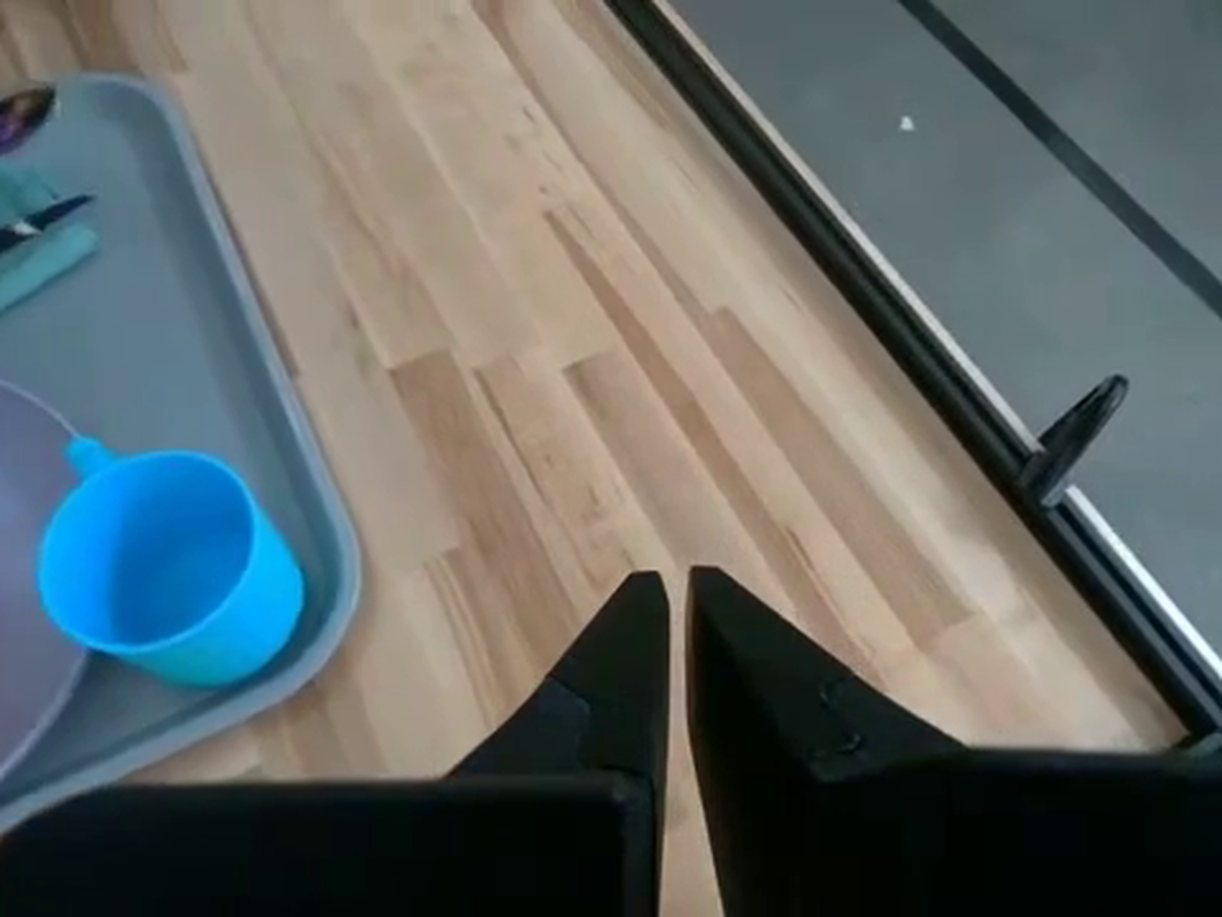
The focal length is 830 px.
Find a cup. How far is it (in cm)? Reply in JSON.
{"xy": [171, 576], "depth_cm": 38.7}
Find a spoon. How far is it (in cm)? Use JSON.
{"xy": [6, 126], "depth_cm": 53.7}
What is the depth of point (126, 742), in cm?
37.0
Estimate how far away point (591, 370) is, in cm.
48.6
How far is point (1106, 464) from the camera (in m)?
1.499
